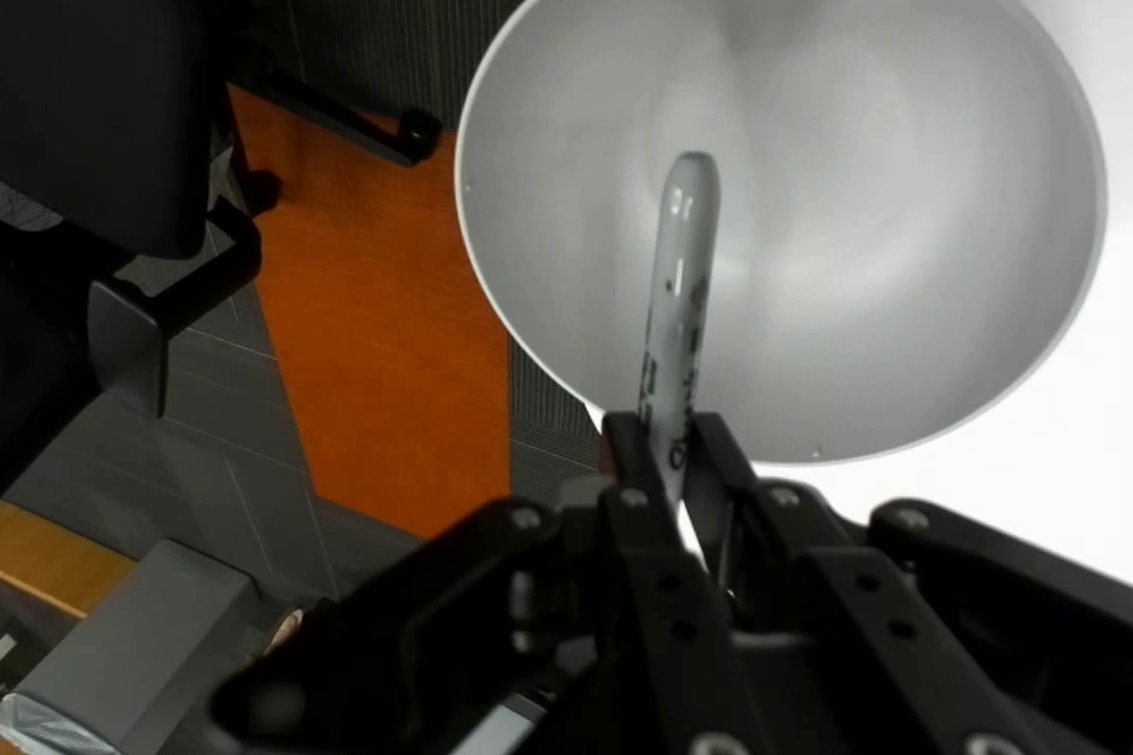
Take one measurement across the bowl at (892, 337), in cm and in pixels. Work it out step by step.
Real span ≈ 17.6 cm
Opposite edges: (462, 232), (1104, 232)
Span in the image = 1104 - 462 = 642 px
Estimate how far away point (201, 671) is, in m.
2.500
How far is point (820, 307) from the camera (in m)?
0.275
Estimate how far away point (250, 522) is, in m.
2.353
